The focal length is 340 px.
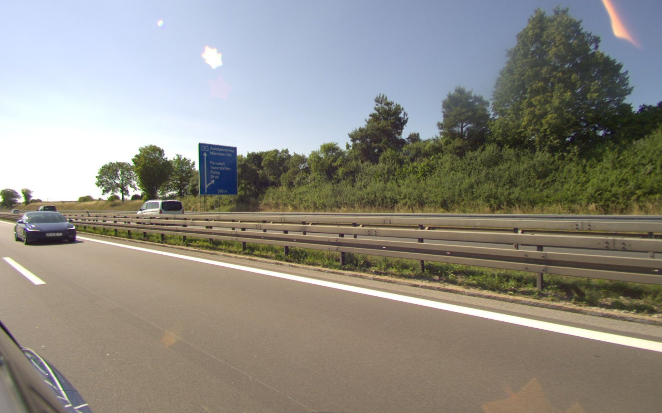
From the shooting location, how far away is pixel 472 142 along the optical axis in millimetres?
27620

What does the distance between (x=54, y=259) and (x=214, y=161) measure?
32347 millimetres

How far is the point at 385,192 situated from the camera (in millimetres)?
27741

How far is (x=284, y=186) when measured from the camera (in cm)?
3927

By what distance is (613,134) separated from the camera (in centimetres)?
2186

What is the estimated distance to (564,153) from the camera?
22.7 m

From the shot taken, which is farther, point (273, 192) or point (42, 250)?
point (273, 192)

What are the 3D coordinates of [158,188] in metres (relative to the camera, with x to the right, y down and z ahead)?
(-28.00, -2.74, 57.34)

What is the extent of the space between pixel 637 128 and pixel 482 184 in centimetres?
951

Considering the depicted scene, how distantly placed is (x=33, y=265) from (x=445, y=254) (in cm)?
1068

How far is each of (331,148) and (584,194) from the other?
71.8 feet

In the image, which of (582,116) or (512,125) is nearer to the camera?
(582,116)

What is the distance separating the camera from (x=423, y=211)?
2485cm

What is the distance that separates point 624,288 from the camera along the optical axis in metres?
4.81

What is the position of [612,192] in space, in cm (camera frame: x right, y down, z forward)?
(1525, -64, 1829)

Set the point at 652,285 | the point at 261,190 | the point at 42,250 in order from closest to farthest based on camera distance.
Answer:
the point at 652,285
the point at 42,250
the point at 261,190

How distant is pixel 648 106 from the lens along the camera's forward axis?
72.4 ft

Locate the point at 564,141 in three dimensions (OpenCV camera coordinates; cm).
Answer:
(1523, -394, 2192)

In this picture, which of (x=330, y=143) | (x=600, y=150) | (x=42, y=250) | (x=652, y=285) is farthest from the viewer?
(x=330, y=143)

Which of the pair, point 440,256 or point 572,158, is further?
point 572,158

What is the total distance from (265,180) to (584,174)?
31345 mm

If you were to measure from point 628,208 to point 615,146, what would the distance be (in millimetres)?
5284

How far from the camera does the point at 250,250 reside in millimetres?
10572
